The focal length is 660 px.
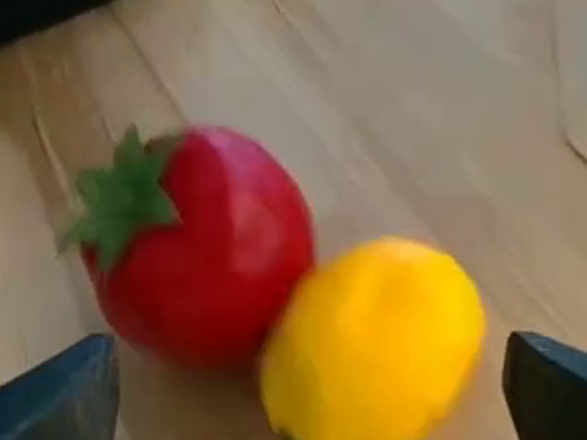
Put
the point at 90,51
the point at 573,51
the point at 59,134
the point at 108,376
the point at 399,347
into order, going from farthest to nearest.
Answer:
the point at 90,51
the point at 59,134
the point at 573,51
the point at 399,347
the point at 108,376

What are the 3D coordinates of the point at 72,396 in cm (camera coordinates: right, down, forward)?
(-2.7, 2.2, 8.0)

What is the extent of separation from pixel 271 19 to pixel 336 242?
128 mm

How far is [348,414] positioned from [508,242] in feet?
0.31

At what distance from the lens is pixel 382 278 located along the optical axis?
0.17 meters

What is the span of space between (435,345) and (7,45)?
0.858 feet

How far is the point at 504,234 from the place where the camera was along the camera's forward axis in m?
0.23

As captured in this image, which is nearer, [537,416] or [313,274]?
[537,416]

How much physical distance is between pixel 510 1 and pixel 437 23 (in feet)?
0.11

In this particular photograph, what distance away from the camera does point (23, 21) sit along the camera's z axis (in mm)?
314

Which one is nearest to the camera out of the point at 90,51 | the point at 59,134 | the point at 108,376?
the point at 108,376

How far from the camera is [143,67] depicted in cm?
29.7

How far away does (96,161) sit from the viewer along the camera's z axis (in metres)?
0.27

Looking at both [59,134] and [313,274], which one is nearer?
[313,274]

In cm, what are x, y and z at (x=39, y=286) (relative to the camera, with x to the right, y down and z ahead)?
(-9.2, 2.4, 23.3)

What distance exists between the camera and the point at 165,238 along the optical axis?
6.61 inches

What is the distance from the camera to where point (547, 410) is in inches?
3.67

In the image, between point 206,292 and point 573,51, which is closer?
point 206,292

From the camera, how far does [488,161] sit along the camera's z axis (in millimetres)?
245

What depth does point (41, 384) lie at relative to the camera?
80 mm

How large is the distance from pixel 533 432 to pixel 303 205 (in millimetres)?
108

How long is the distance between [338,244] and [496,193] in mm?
59

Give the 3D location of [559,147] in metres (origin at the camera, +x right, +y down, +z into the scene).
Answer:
(0.096, -0.026, 0.245)
